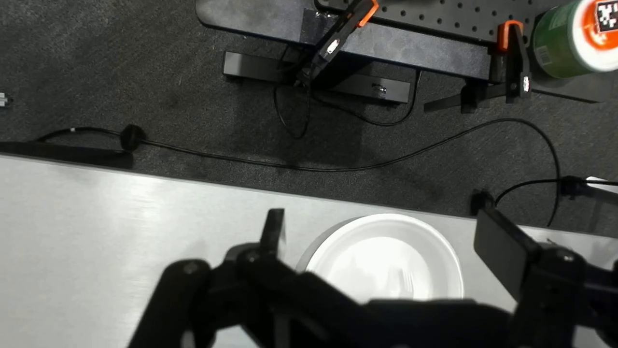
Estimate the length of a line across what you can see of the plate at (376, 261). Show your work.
Physical span ≈ 21.6 cm
Opposite edges: (300, 260), (456, 254)
Apparent span = √((456 − 300)² + (260 − 254)²) = 156 px
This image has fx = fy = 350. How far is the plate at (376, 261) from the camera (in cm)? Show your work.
Distance = focal length × physical span / apparent span = 350 × 21.6 / 156 = 48.5 cm
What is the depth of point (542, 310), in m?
0.084
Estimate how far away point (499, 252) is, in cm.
13.9
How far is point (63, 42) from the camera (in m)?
1.092
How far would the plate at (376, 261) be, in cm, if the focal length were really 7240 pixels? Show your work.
Distance = focal length × physical span / apparent span = 7240 × 21.6 / 156 = 1002.5 cm
